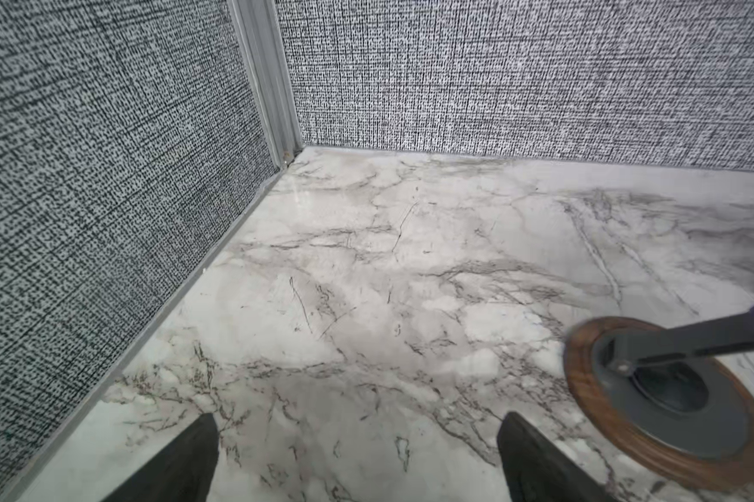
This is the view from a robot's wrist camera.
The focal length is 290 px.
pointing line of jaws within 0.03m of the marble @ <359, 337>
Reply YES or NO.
NO
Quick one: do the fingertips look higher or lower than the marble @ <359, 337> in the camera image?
In the camera image, the fingertips appear lower than the marble @ <359, 337>.
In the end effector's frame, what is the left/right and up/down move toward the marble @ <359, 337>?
Shift 0.005m to the right and 0.056m down.
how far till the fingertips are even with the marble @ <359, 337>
About 0.110m, forward only.
